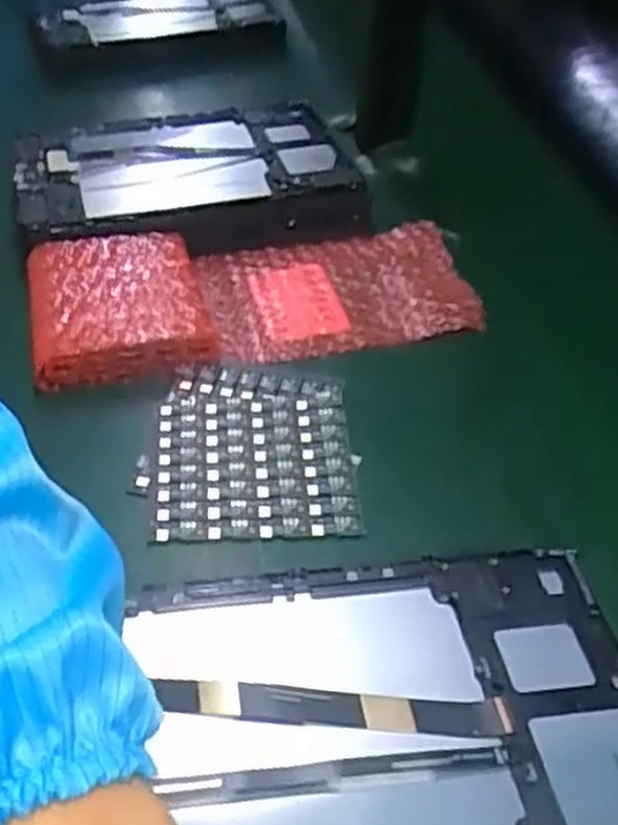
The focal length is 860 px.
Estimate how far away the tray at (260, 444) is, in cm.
46.8
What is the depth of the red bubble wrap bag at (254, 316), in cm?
56.5
